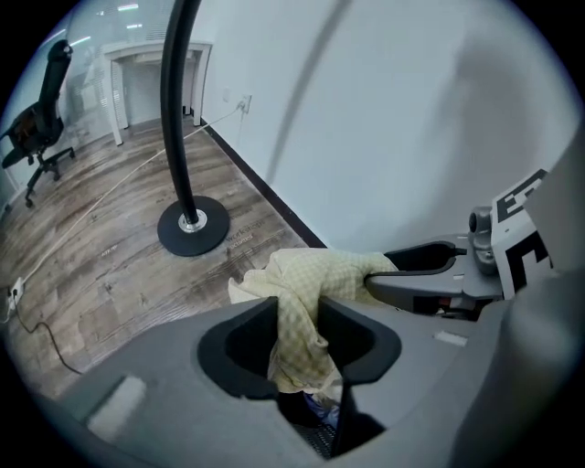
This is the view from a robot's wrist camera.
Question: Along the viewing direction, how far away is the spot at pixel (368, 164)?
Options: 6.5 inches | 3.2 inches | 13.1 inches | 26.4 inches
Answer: 13.1 inches

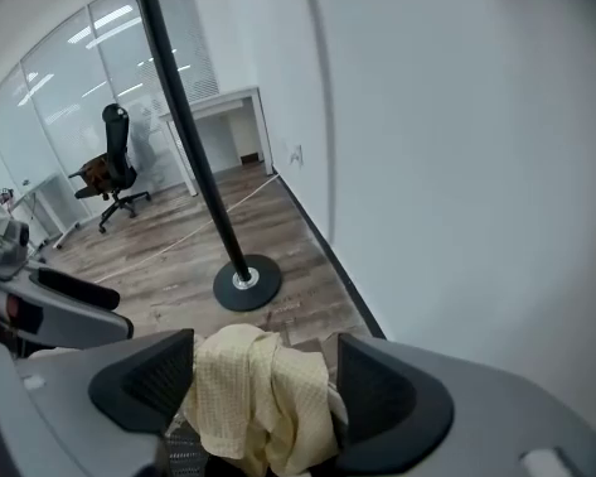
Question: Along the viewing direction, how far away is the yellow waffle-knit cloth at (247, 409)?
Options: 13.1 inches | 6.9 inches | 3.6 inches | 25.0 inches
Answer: 6.9 inches

